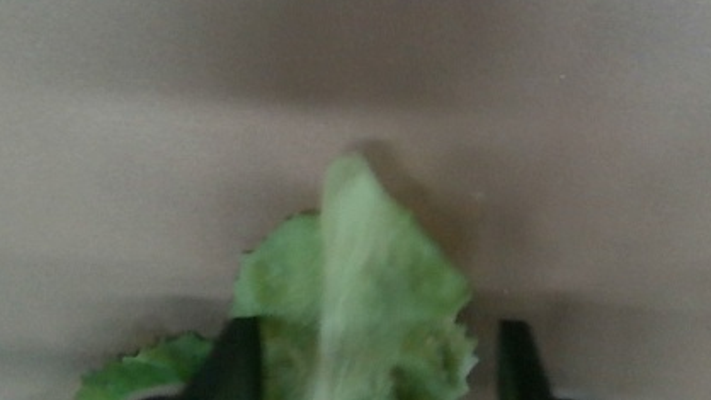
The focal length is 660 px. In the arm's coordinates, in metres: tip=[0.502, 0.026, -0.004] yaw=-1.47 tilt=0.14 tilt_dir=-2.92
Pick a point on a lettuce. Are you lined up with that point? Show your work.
Lettuce: pixel (352, 291)
Going straight down, the gripper lands at: (384, 354)
Offset right in the image ≈ -0.005 m
Offset up in the image ≈ 0.026 m
Image right, in the arm's axes = (cos(yaw), sin(yaw)) = (cos(-1.47), sin(-1.47)) = (0.101, -0.995)
Image up, in the arm's axes = (-sin(yaw), cos(yaw)) = (0.995, 0.101)
Move = offset right · image right + offset up · image up = -0.005 · (0.101, -0.995) + 0.026 · (0.995, 0.101) = (0.025, 0.008) m
Target = tip + move = (0.502, 0.026) + (0.025, 0.008) = (0.527, 0.034) m
Length of the move = √(0.025² + 0.008²) = 0.026 m
Lined up (within 0.02 m)? 0.026 ≥ 0.02, so no
